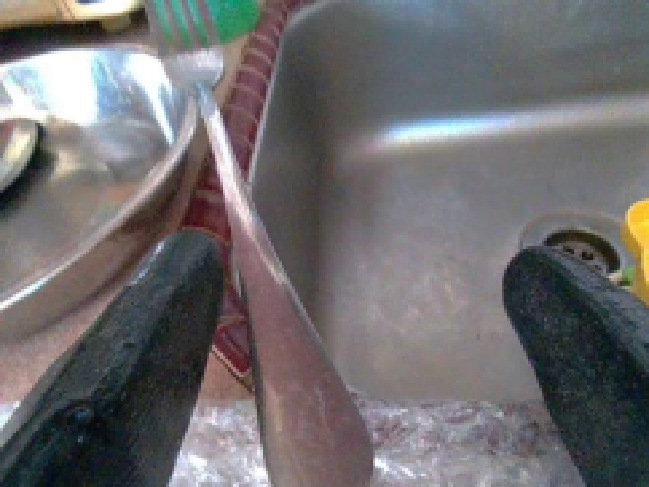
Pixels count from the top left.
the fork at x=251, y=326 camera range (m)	0.101
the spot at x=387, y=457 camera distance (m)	0.083
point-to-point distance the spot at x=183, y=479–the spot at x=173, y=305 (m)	0.040
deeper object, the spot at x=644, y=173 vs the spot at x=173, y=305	spot at x=644, y=173
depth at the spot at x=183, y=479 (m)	0.090
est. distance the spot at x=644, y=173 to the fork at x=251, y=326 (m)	0.356
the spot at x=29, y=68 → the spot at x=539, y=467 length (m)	0.241
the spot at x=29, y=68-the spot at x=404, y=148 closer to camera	spot at x=29, y=68
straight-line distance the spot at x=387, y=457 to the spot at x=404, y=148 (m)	0.333
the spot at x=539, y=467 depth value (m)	0.080
